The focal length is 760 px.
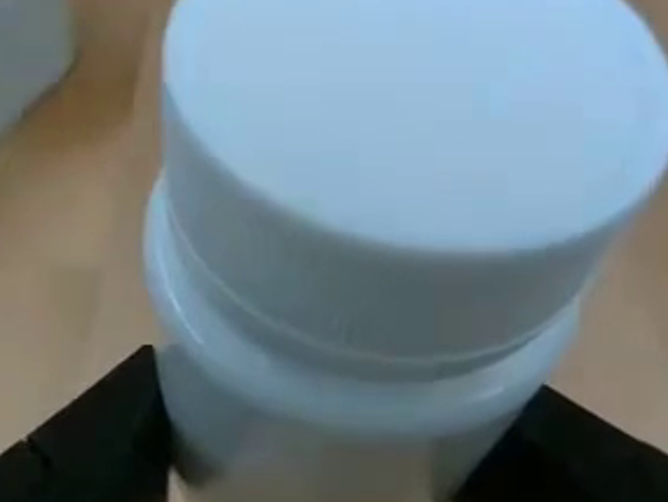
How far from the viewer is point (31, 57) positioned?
0.953 feet

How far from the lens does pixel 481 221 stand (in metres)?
0.046

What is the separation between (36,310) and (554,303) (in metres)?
0.229

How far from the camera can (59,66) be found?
310 mm

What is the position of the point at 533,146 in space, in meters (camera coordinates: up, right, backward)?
(0.006, 0.012, -0.049)

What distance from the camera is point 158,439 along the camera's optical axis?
0.084 m

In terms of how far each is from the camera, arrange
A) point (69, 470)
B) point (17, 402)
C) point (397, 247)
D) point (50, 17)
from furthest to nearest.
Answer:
point (50, 17) > point (17, 402) > point (69, 470) > point (397, 247)

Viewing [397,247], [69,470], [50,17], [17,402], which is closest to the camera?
[397,247]

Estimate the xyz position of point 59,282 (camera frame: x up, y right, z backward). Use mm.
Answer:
(-11, -97, -257)

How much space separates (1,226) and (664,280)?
0.237m

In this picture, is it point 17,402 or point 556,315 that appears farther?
point 17,402

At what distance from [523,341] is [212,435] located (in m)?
0.030

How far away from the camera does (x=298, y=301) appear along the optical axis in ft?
0.165

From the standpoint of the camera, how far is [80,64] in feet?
1.074

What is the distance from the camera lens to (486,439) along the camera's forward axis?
6.8 centimetres

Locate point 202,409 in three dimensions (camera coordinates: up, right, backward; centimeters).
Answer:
(-1.4, -1.2, -6.7)

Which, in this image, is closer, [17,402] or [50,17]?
[17,402]

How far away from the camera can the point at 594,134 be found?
0.051 m

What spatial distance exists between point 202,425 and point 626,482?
0.123 feet

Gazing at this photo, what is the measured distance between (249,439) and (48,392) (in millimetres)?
189

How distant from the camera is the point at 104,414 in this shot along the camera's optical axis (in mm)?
77
